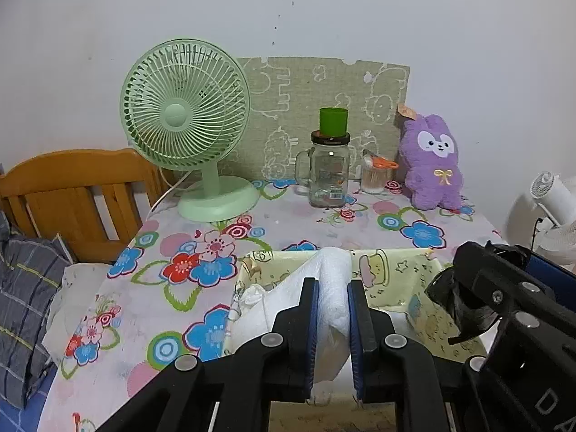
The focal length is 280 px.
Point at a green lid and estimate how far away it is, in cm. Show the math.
Pixel: (332, 119)
Endpoints: (332, 137), (333, 107)
Apparent span = sqrt((333 - 332)^2 + (137 - 107)^2) = 30 px
True span: about 5.3 cm
Distance = focal length * true span / apparent span = 280 * 5.3 / 30 = 49.5 cm
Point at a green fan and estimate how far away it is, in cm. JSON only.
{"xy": [184, 97], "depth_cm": 32.7}
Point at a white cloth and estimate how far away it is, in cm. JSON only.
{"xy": [330, 264], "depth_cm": 13.5}
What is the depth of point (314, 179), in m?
0.513
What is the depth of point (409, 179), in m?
0.566
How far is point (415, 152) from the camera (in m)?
0.553
